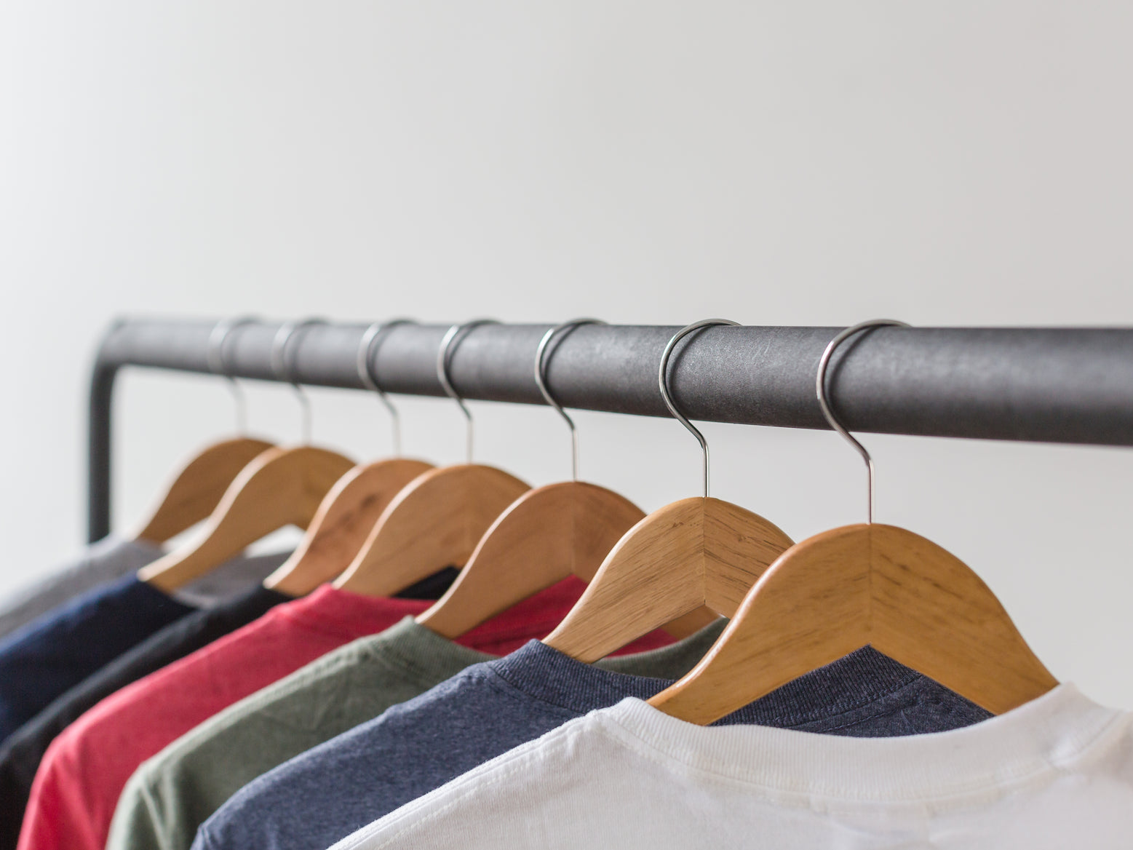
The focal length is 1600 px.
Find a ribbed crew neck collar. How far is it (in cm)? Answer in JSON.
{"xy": [875, 756], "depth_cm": 68.1}
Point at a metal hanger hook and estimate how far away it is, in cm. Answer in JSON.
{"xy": [827, 405], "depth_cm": 64.2}
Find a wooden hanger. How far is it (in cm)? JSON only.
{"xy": [864, 612], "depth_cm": 68.2}
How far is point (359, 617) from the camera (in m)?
0.917
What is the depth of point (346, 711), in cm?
83.4
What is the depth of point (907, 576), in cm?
68.1
